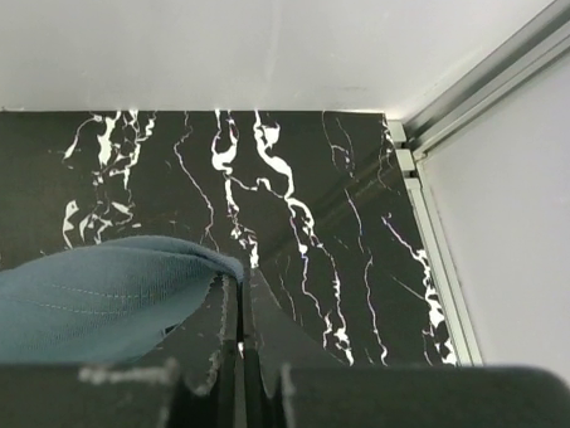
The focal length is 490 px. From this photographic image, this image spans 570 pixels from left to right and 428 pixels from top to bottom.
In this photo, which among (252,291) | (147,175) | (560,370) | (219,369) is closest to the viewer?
(219,369)

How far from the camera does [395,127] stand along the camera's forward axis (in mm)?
479

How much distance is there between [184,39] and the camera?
30.2cm

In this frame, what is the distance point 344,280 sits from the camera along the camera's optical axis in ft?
1.256

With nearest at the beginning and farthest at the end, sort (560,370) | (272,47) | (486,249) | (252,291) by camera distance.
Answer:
(252,291), (272,47), (560,370), (486,249)

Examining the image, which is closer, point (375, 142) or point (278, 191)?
point (278, 191)

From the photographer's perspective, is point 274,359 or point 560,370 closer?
point 274,359

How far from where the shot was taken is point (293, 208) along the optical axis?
38.7 centimetres

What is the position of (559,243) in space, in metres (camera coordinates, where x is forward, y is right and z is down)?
(0.377, 0.201, 0.022)

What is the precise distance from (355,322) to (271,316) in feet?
0.926

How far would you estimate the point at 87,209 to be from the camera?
0.326m

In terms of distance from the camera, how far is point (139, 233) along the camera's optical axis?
0.334 meters

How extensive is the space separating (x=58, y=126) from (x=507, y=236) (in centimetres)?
36.1

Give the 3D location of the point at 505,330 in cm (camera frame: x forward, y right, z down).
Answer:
(42.5, 18.3, 9.7)

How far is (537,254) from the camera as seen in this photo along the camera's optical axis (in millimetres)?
394

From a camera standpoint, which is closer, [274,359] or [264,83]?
[274,359]

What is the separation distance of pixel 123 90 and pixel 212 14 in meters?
0.092

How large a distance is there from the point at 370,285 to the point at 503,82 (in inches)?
7.31

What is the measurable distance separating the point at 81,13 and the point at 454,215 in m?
0.354

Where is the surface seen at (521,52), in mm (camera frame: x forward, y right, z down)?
(375, 174, -119)

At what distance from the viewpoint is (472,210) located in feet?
1.468

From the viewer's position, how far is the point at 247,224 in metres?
0.368

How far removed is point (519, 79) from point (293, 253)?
215mm
